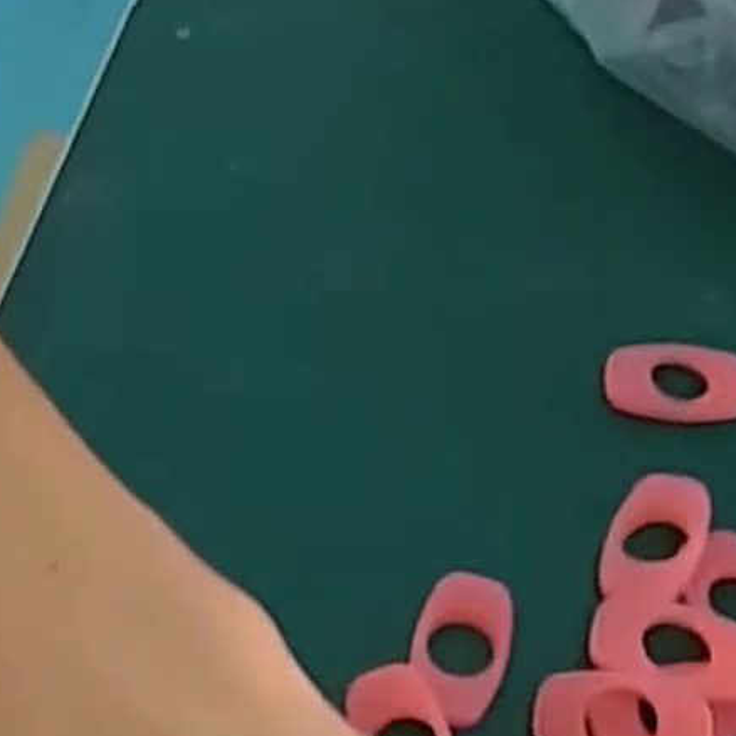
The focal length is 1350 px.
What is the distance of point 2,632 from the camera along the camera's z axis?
178 millimetres

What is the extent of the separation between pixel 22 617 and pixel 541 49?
28.5cm

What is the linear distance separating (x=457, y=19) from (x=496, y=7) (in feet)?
0.04

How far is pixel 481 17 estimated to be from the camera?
0.41m

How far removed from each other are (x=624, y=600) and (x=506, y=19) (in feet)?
0.67

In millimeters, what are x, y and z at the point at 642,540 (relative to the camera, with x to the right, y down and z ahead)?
(57, 36, 287)

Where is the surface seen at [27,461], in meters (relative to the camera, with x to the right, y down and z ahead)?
(-0.051, 0.014, 0.199)

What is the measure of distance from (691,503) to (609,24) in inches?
5.68

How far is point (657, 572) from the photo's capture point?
276 millimetres

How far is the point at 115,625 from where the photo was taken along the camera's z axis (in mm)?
183

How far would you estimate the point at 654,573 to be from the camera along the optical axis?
276 mm

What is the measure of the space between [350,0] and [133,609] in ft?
0.88

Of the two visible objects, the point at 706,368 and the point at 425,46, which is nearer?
the point at 706,368

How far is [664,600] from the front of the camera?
10.75 inches

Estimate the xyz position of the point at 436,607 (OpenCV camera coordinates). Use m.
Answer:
(0.014, 0.050, 0.279)

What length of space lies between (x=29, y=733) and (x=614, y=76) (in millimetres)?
271

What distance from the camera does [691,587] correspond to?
0.902 feet

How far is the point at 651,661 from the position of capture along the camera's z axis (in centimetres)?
26.5

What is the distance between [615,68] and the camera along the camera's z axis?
379 millimetres
